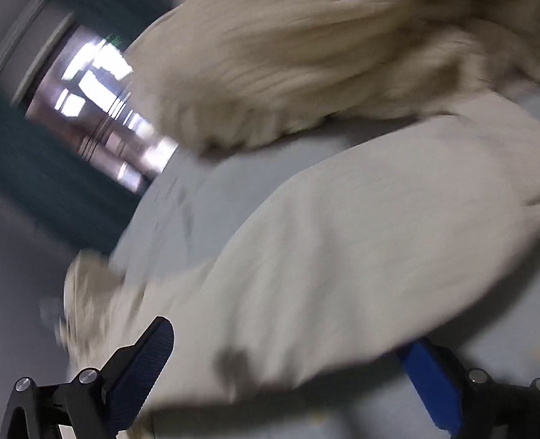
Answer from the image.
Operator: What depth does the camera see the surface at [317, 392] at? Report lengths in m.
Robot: 0.127 m.
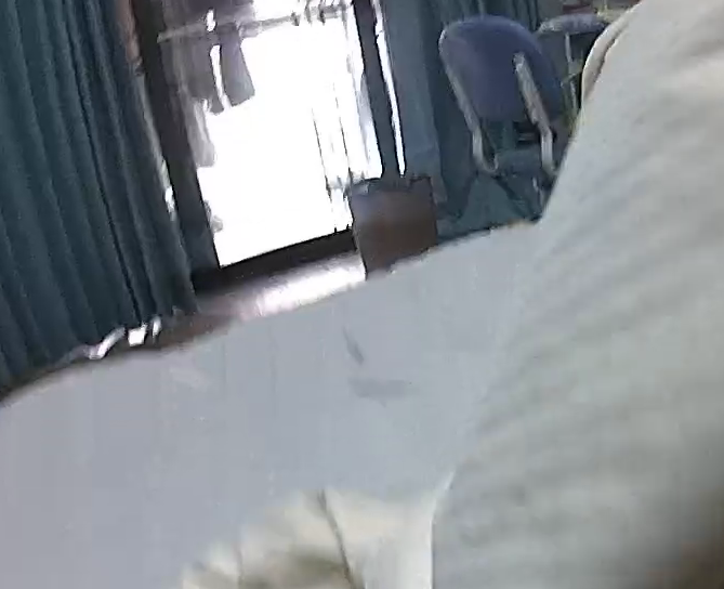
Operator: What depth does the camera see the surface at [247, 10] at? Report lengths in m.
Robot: 2.276 m.
